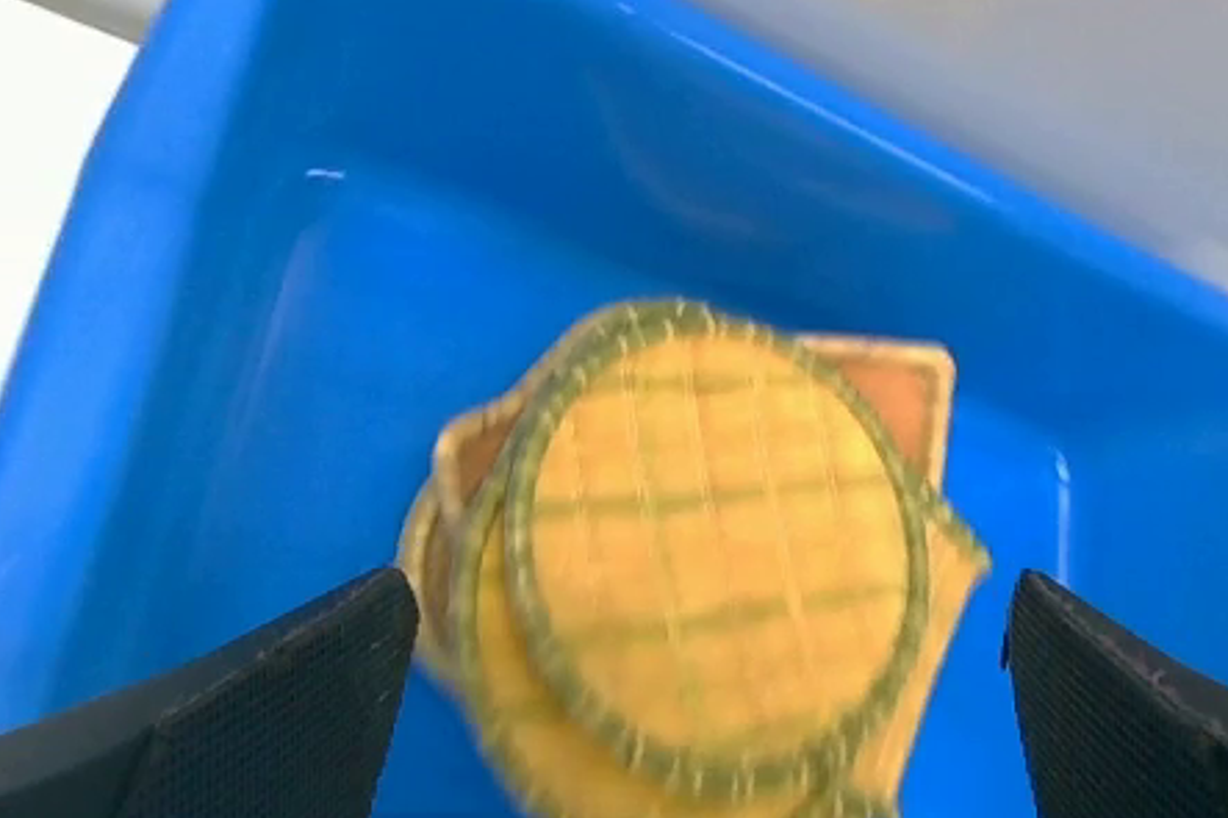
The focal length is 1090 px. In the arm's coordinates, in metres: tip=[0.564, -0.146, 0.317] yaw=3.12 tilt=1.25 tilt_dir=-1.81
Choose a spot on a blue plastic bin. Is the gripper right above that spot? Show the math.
Blue plastic bin: at (406, 137)
Where the gripper would land: (277, 711)
Error right in the picture ≈ 0.008 m
Error up in the picture ≈ 0.210 m
Picture right, in the arm's axes = (cos(yaw), sin(yaw)) = (cos(3.12), sin(3.12)) = (-1.000, 0.022)
Picture up, in the arm's axes = (-sin(yaw), cos(yaw)) = (-0.022, -1.000)
Move = error right × picture right + error up × picture up = 0.008 × (-1.000, 0.022) + 0.210 × (-0.022, -1.000) = (-0.013, -0.210) m
New position = tip + move = (0.564, -0.146) + (-0.013, -0.210) = (0.551, -0.356) m
Distance to move = √((-0.013)² + (-0.210)²) = 0.210 m
Lined up (within 0.02 m)? 0.210 ≥ 0.02, so no
